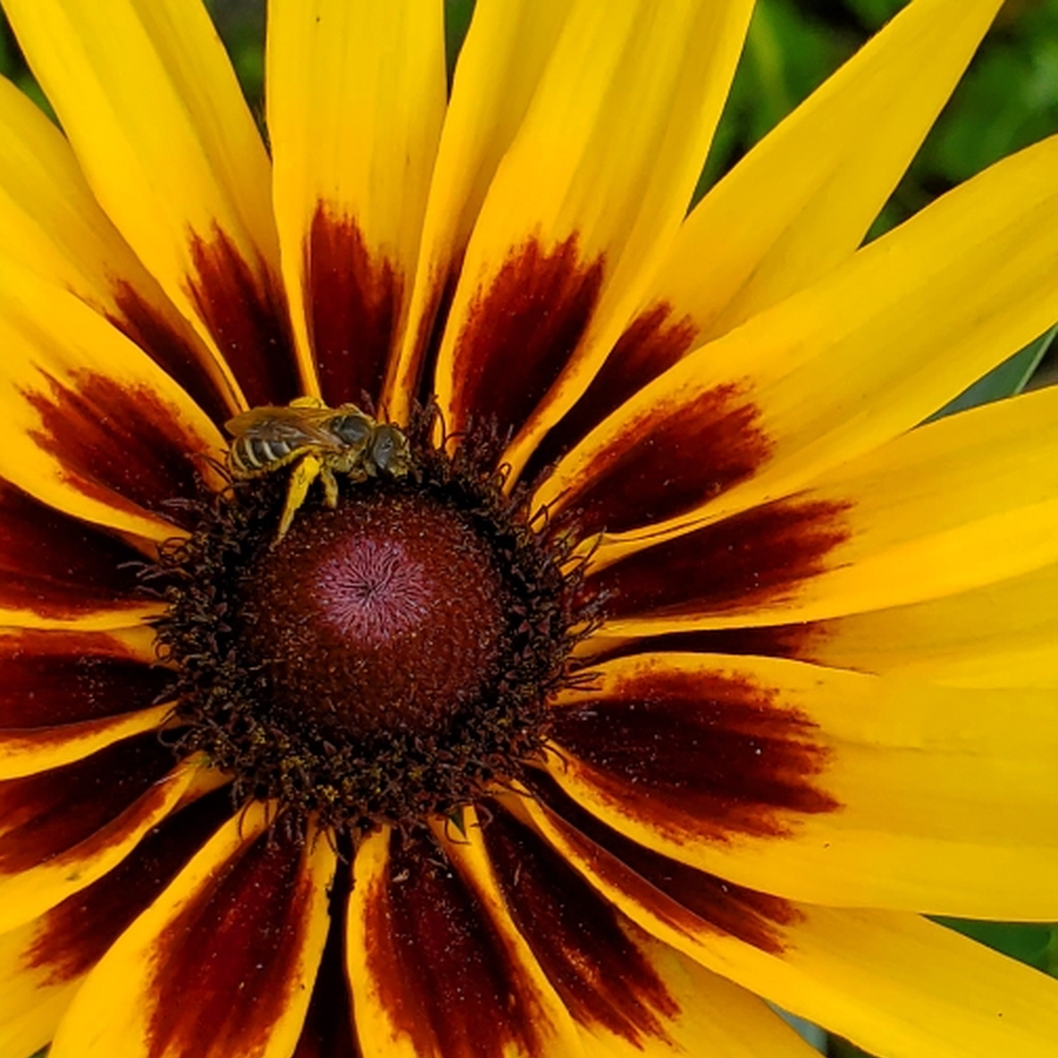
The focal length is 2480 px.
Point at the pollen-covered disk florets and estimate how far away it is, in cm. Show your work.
Pixel: (368, 639)
Edge pixels: (171, 664), (595, 609)
Size in pixels = sqrt((595 - 171)**2 + (664 - 609)**2) = 428 px
Physical size ~ 2.1 cm
Distance from the camera = focal length * physical size / size in pixels = 2480 * 2.1 / 428 = 12.2 cm
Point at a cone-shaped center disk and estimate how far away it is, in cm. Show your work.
Pixel: (374, 618)
Edge pixels: (252, 660), (498, 572)
Size in pixels = sqrt((498 - 252)**2 + (660 - 572)**2) = 261 px
Physical size ~ 1.3 cm
Distance from the camera = focal length * physical size / size in pixels = 2480 * 1.3 / 261 = 12.4 cm
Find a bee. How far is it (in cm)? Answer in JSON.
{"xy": [313, 448], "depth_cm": 12.0}
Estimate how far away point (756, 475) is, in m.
0.122
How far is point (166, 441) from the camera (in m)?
0.125
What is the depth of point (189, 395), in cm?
12.8
